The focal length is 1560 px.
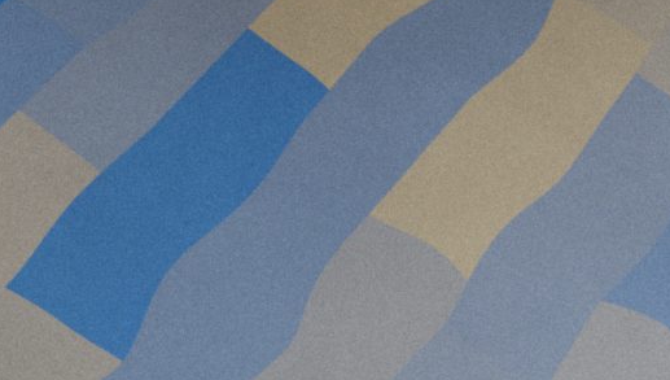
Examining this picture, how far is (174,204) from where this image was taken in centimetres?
55.7

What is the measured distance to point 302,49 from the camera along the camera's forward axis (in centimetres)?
60.1

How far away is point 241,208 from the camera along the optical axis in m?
0.561

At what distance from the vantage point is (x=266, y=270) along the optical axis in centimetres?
55.0

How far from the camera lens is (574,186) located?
1.936 ft

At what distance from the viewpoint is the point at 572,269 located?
22.50 inches

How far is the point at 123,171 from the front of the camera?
0.560 m
